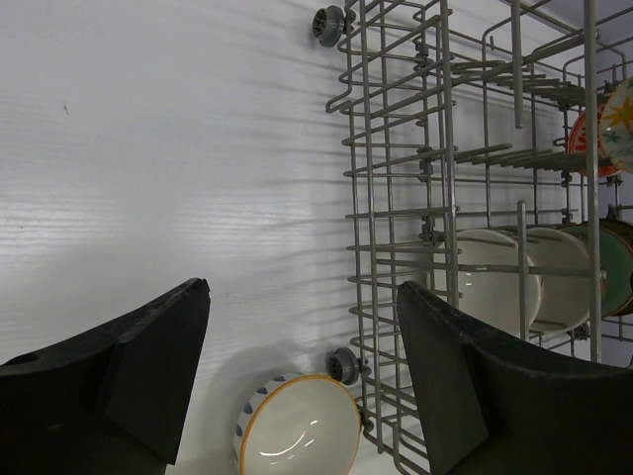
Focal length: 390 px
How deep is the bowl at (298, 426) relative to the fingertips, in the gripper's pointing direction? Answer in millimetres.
Roughly 8 millimetres.
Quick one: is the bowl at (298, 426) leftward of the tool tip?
yep
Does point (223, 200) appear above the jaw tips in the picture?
Yep.
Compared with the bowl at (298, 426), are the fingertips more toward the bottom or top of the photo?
Top.
